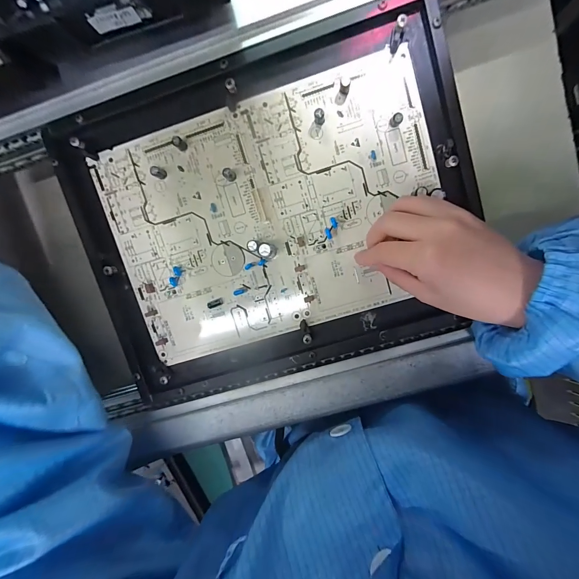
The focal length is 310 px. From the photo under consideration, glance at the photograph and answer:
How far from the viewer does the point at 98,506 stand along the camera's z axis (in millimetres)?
218

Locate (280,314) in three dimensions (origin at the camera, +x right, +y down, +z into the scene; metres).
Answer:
(-0.007, 0.024, 0.282)

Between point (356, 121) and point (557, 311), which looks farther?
point (356, 121)

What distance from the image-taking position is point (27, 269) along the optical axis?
41.8 centimetres

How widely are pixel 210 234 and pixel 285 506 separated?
0.230 m

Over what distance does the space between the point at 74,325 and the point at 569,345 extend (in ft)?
1.645

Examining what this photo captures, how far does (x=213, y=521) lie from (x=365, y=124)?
368 millimetres

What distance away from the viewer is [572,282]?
16.5 cm

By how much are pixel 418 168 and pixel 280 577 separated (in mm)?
318

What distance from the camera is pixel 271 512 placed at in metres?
0.215

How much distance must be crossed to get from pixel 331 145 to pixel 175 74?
0.470 ft

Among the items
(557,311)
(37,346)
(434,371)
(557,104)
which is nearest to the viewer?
(557,311)

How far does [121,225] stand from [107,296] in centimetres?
6.6

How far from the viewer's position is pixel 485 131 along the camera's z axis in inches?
13.93

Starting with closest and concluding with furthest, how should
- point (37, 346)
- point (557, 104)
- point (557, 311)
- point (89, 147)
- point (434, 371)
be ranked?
point (557, 311)
point (37, 346)
point (434, 371)
point (89, 147)
point (557, 104)

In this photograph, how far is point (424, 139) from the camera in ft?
0.835

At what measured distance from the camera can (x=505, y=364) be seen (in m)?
0.190

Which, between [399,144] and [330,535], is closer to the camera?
[330,535]

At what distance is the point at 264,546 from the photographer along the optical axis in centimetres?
19.6

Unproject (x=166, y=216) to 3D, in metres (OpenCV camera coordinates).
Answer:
(-0.108, -0.064, 0.290)

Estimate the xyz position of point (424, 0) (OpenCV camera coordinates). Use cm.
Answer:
(10.3, -21.6, 24.0)

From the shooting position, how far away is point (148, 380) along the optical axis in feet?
0.978
